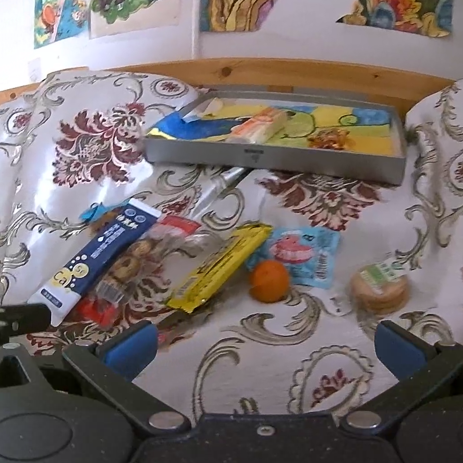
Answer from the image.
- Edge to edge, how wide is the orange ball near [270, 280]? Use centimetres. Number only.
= 3.5
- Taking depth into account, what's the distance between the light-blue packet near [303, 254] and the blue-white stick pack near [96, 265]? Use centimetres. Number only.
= 20.2
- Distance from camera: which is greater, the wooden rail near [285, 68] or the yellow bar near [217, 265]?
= wooden rail
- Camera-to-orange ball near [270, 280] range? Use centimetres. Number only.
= 28.7
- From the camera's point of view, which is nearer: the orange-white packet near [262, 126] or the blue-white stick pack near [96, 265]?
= blue-white stick pack
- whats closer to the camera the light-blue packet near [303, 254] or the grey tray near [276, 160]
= light-blue packet
